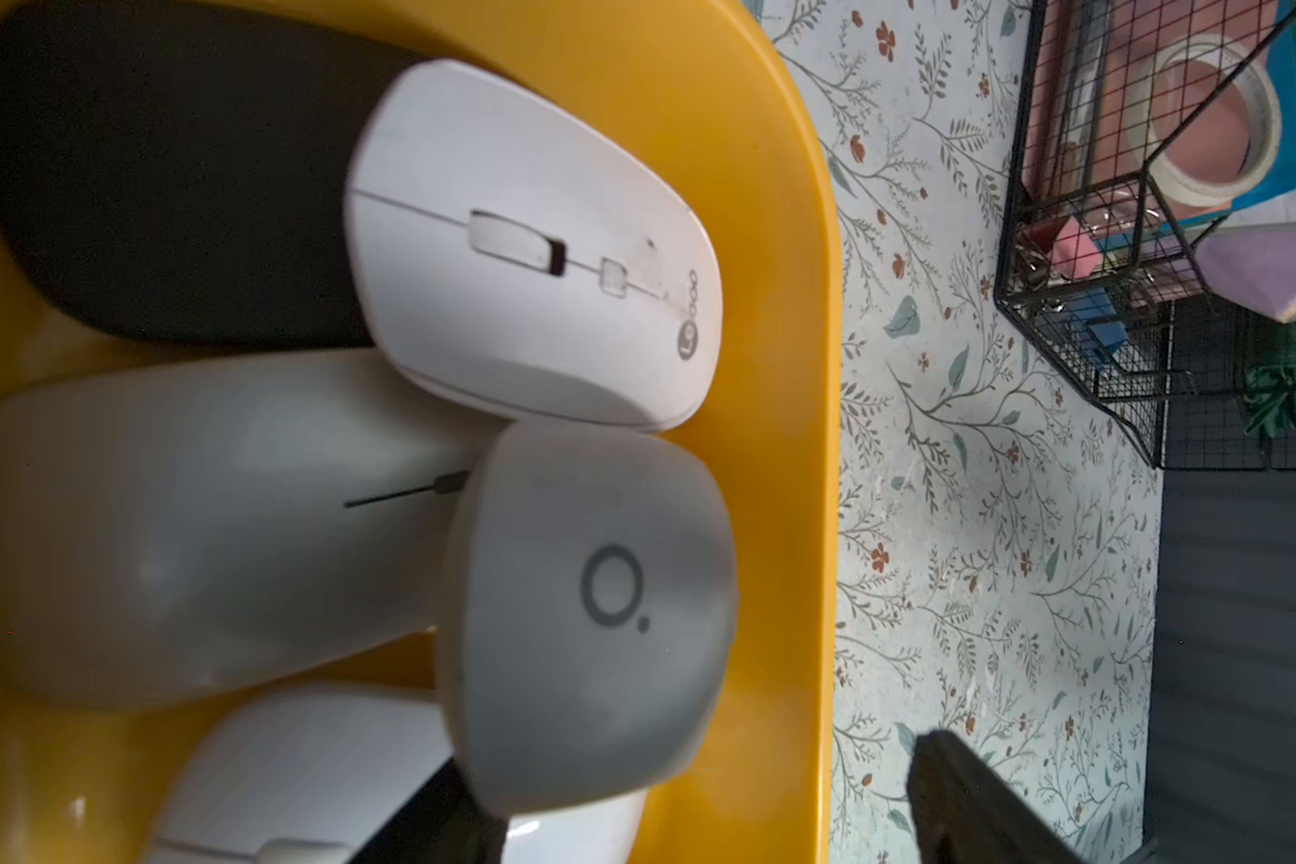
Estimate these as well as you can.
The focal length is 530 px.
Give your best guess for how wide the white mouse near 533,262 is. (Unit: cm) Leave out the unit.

5.5

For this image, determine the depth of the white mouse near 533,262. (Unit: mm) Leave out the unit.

94

